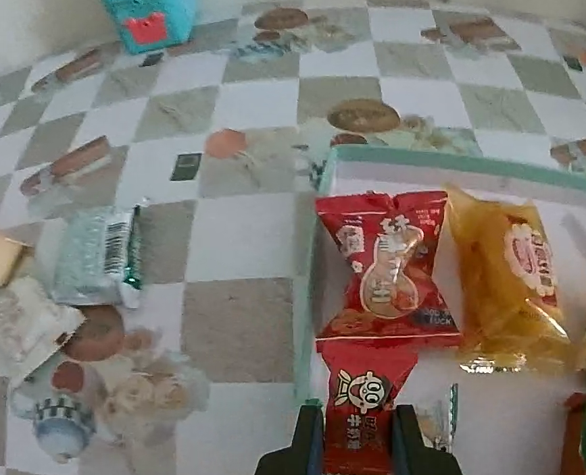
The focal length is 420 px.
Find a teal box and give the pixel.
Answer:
[151,7]

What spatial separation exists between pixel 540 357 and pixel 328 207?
135 mm

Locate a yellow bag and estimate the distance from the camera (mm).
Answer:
[509,287], 175 mm

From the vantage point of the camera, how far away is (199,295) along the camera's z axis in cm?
23.8

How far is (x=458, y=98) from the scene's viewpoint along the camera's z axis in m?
0.307

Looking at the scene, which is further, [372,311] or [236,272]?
[236,272]

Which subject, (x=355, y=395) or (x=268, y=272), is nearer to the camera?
(x=355, y=395)

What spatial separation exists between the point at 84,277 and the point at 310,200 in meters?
0.147

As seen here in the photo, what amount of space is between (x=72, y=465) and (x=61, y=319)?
0.088 metres

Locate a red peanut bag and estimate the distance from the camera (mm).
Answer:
[388, 281], 188 mm

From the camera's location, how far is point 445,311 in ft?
0.653

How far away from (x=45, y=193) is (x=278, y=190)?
7.80 inches

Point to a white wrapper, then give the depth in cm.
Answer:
(26, 324), 22.0 cm

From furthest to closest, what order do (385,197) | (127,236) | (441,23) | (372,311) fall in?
(441,23) → (127,236) → (385,197) → (372,311)

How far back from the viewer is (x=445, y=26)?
36.4 cm

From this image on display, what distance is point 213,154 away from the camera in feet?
0.963

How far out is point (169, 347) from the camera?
0.733 feet

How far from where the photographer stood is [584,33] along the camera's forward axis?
1.179ft

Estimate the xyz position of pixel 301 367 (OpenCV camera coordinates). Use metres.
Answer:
(0.004, 0.066, 0.205)

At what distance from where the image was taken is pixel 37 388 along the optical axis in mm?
217

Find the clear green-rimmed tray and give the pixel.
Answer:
[489,164]

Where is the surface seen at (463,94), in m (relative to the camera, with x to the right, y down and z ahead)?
(0.135, -0.124, 0.310)

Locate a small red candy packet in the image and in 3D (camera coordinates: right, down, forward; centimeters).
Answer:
[364, 415], at (2.0, 5.1, 10.9)
